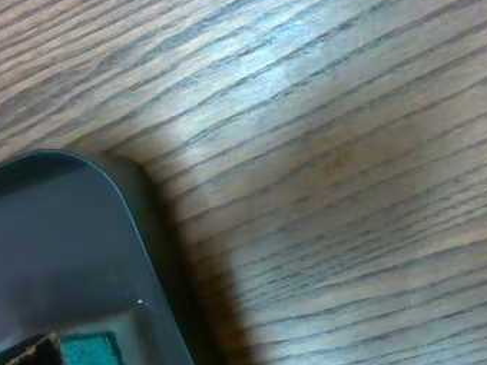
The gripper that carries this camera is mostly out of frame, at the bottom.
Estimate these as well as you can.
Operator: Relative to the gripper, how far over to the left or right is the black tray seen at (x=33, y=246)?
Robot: 10.8 cm to the left
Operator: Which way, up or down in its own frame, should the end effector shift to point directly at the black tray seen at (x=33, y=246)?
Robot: down
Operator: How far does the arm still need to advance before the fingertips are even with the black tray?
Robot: 9.7 cm
